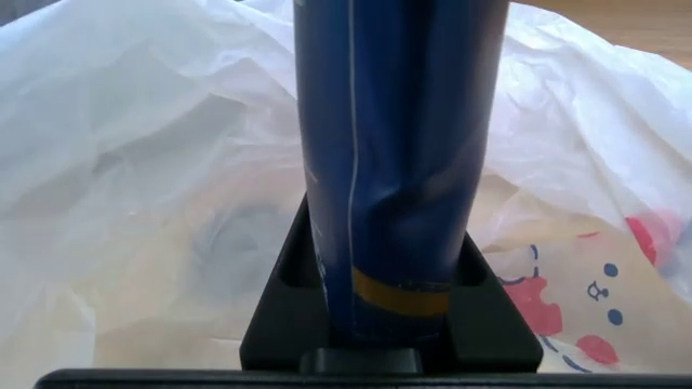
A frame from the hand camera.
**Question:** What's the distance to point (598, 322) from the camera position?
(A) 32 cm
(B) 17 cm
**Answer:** B

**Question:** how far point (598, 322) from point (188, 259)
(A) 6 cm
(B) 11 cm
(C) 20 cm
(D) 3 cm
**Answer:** C

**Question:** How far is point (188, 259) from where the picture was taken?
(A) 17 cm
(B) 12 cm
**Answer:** A

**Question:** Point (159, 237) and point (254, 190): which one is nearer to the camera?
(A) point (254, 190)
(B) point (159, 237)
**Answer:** B

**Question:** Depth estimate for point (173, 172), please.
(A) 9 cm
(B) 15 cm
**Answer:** B

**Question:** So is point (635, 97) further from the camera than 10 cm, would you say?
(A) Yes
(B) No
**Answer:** A

